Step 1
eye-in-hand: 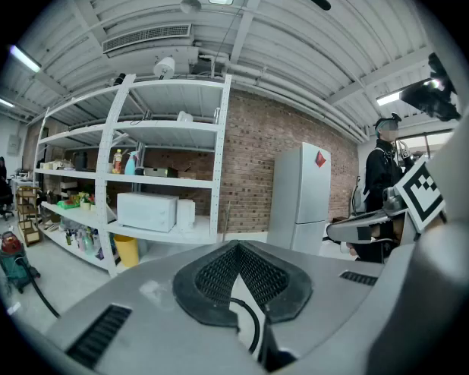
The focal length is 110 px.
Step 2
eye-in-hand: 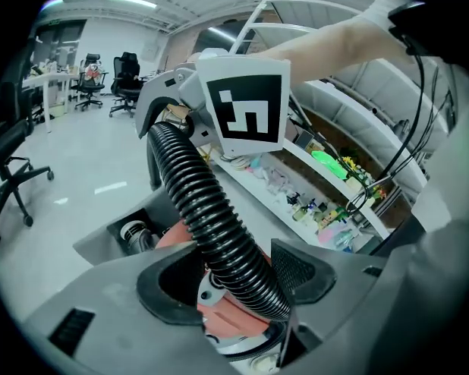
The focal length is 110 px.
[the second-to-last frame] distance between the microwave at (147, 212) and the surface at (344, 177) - 11 feet
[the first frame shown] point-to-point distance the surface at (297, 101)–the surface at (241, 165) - 5 feet
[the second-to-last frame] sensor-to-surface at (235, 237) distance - 5 feet
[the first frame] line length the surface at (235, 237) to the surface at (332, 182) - 7 feet
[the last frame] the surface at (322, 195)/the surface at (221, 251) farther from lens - the surface at (322, 195)
